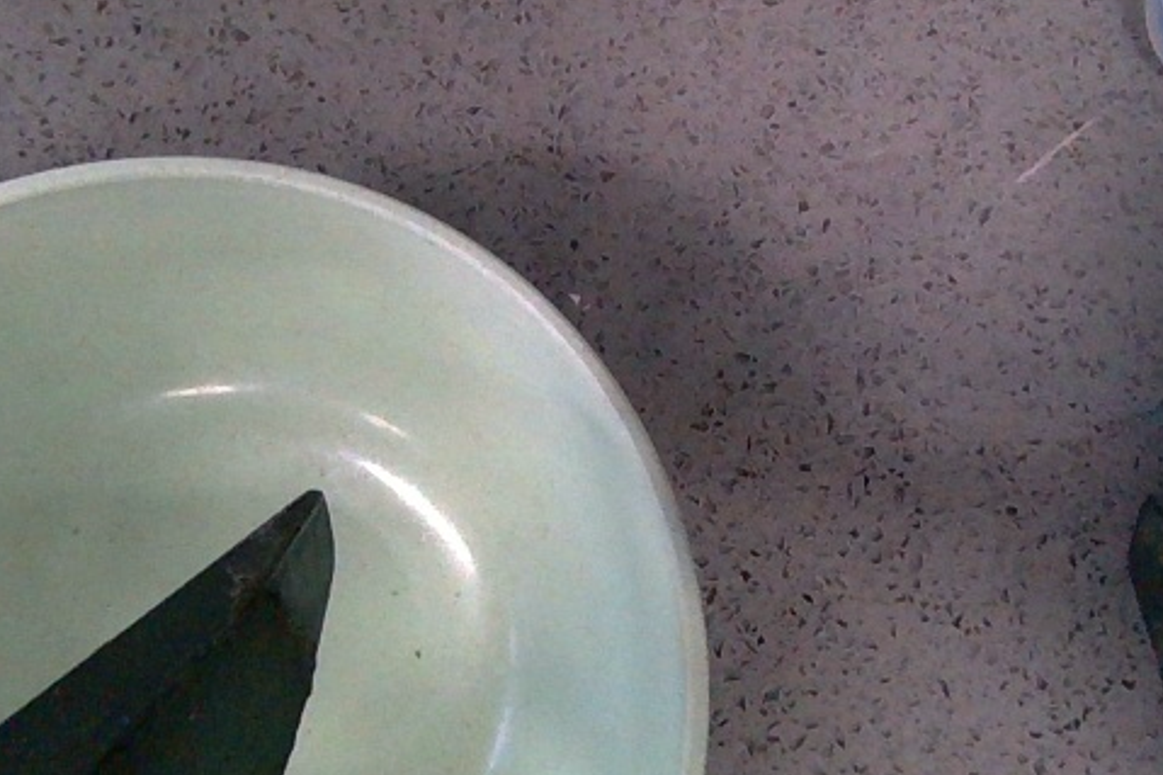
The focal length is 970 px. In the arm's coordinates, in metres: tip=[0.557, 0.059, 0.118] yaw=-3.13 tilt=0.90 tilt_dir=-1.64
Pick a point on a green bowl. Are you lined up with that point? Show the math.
Green bowl: pixel (115, 360)
Where the gripper would land, going straight down: (679, 540)
Offset right in the image ≈ -0.082 m
Offset up in the image ≈ 0.027 m
Image right, in the arm's axes = (cos(yaw), sin(yaw)) = (cos(-3.13), sin(-3.13)) = (-1.000, -0.012)
Image up, in the arm's axes = (-sin(yaw), cos(yaw)) = (0.012, -1.000)
Move = offset right * image right + offset up * image up = -0.082 * (-1.000, -0.012) + 0.027 * (0.012, -1.000) = (0.082, -0.026) m
Target = tip + move = (0.557, 0.059) + (0.082, -0.026) = (0.639, 0.033) m
Distance to move = sqrt(0.082^2 + (-0.026)^2) = 0.086 m
Lined up (within 0.02 m)? 0.086 >= 0.02, so no
